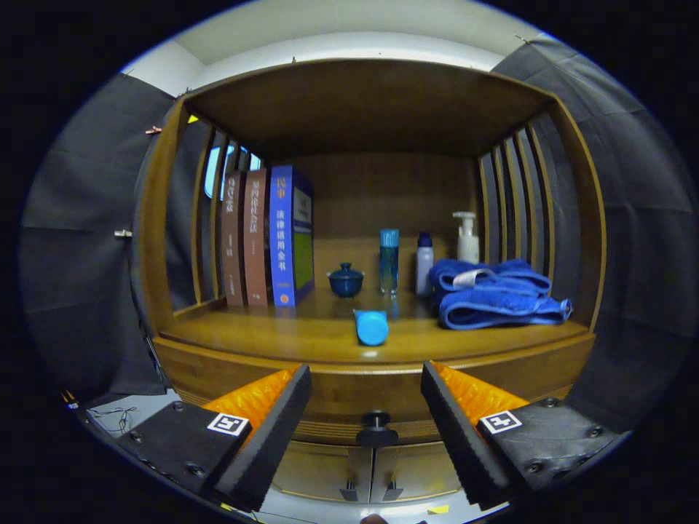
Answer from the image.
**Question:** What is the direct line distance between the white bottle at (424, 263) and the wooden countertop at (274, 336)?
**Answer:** around 31.6 cm

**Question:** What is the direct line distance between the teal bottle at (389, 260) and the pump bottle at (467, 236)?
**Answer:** around 16.6 cm

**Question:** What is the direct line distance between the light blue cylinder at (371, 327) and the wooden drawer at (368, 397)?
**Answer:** around 8.2 cm

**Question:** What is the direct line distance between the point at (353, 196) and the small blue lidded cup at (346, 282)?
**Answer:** around 24.4 cm

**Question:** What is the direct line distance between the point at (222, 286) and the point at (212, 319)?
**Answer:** around 11.4 cm

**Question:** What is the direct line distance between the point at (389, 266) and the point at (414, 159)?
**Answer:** around 31.7 cm

